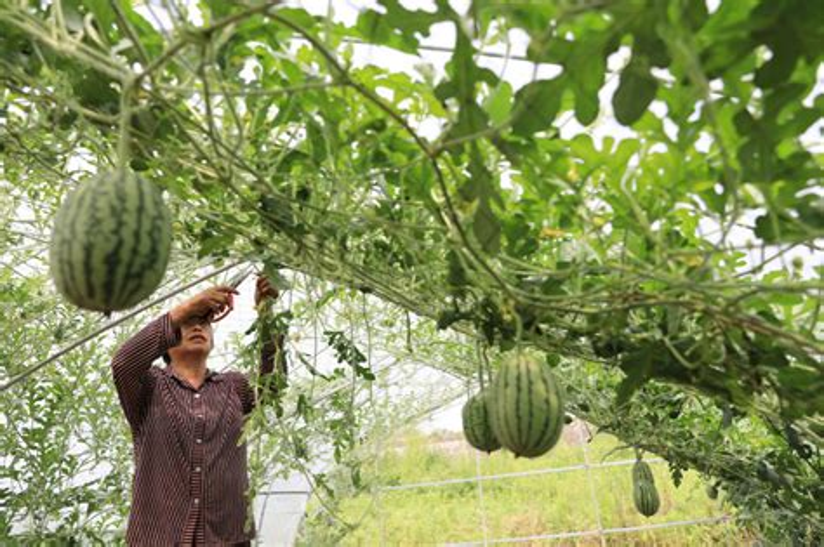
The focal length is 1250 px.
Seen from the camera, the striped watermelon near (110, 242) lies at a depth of 161 cm.
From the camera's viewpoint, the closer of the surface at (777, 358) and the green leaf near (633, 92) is the green leaf near (633, 92).
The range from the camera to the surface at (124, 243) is 161 cm.
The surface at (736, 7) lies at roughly 157 cm from the camera.
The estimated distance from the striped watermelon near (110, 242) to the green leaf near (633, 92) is 69 cm.
